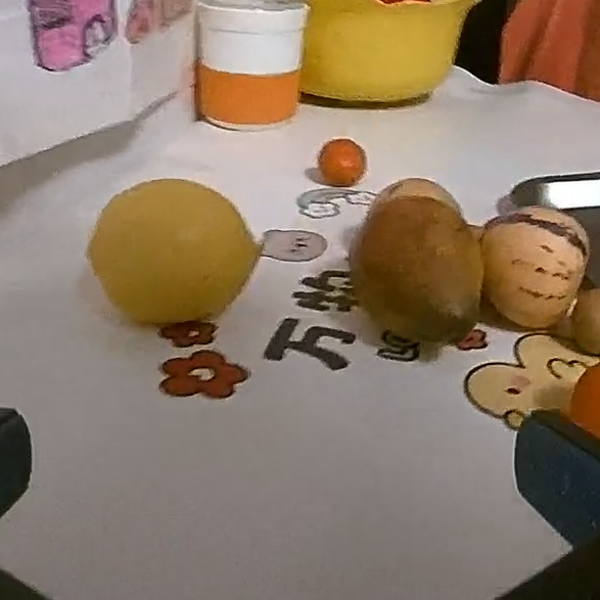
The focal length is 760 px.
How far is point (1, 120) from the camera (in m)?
0.336
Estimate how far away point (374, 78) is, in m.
0.625
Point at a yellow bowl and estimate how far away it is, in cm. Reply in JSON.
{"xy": [384, 48], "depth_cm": 60.4}
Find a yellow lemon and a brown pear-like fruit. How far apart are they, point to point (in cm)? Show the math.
Yellow lemon: pixel (171, 249), depth ≈ 27.6 cm
Brown pear-like fruit: pixel (416, 267), depth ≈ 26.7 cm
Offset across the image ≈ 8.9 cm
Depth offset = 27.6 − 26.7 = 0.9 cm
Distance = √(offset across the image² + depth offset²) = √(8.9² + 0.9²) = 8.9 cm
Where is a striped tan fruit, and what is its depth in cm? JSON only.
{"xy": [533, 267], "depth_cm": 28.0}
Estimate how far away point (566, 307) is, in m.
0.287
